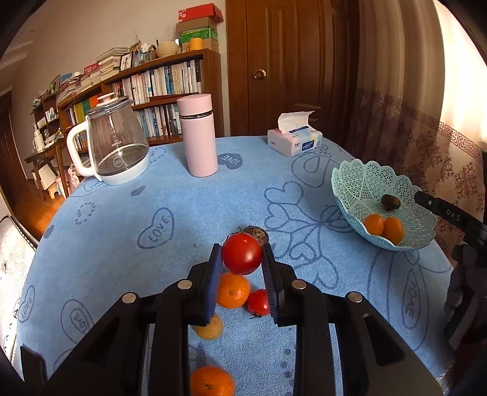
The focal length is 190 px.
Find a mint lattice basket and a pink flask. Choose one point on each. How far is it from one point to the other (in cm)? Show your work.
Mint lattice basket: at (359, 173), depth ≈ 31.8 cm
Pink flask: at (198, 135), depth ≈ 32.5 cm
Difference in the image plane ≈ 32.1 cm
Depth difference = 32.5 - 31.8 = 0.7 cm
Distance = √(difference in the image plane² + depth difference²) = √(32.1² + 0.7²) = 32.1 cm
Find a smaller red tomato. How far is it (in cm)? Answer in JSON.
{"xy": [258, 302], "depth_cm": 16.3}
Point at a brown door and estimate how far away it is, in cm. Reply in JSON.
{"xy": [289, 61], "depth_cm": 88.1}
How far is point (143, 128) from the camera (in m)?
1.122
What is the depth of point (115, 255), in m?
0.221
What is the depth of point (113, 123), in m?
0.313
